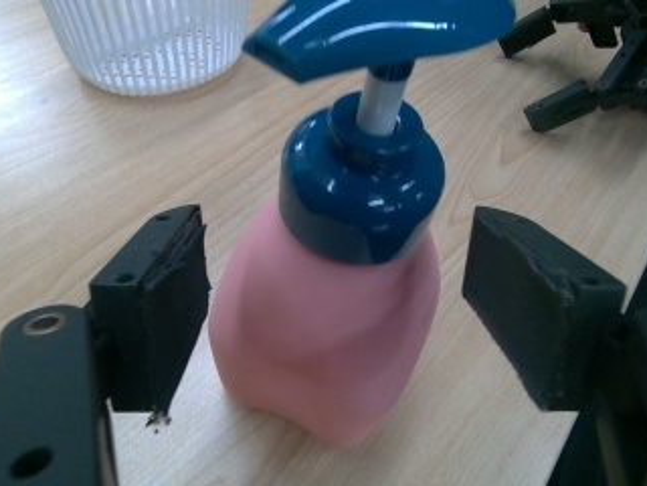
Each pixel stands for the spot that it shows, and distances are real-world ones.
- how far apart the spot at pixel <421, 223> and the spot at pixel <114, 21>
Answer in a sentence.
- The distance from the spot at pixel <421, 223> to the spot at pixel <114, 21> is 23.8 cm.
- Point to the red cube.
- This photo doesn't show any red cube.
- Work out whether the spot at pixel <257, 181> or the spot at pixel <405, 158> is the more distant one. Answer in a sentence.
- Comparing how far the spot at pixel <257, 181> and the spot at pixel <405, 158> are from the camera, the farther is the spot at pixel <257, 181>.
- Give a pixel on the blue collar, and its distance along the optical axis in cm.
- <362, 191>, 9.6 cm
